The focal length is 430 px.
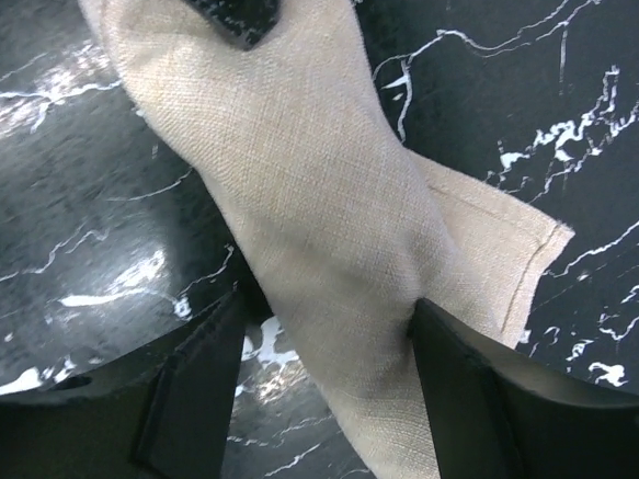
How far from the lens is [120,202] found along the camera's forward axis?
141 mm

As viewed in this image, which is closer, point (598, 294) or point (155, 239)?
point (155, 239)

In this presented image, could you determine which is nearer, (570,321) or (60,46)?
(60,46)

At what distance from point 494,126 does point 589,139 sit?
4.2 cm

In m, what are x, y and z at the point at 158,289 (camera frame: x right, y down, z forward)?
(-0.056, 0.018, 0.150)

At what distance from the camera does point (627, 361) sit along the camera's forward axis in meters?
0.195

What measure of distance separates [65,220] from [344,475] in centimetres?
14.8

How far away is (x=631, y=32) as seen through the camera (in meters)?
0.159

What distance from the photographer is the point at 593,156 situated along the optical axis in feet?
0.551

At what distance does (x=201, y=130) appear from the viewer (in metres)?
0.114

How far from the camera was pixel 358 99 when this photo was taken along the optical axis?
123 mm

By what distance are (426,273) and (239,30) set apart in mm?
90

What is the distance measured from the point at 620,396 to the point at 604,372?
16.0 centimetres

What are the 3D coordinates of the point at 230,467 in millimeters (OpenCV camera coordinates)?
(-36, 92, 170)

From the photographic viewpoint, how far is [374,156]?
0.125 metres

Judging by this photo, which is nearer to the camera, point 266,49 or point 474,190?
point 266,49

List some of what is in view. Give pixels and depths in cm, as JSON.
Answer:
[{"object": "napkin", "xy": [314, 181], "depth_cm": 12.1}]

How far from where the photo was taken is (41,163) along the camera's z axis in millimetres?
135
